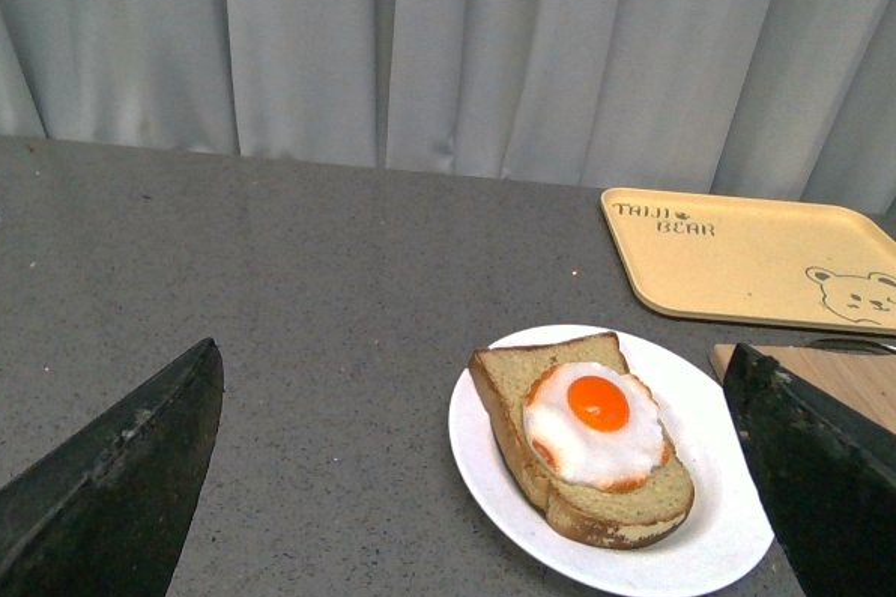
If I want the fingers aimed exactly at the plate at column 663, row 569, how do I shift them without going forward? No need to be exact. Use a full sentence.
For the TCP to aim directly at the plate at column 663, row 569, the required in-plane correction is 12 centimetres to the right and 24 centimetres down.
Report the distance the plate at column 663, row 569 lies ahead of the fingertips along the gripper's heading. No need to be exact. Use a full sentence.
In the gripper's forward direction, the gap from the tips to the plate at column 663, row 569 measures 11 centimetres.
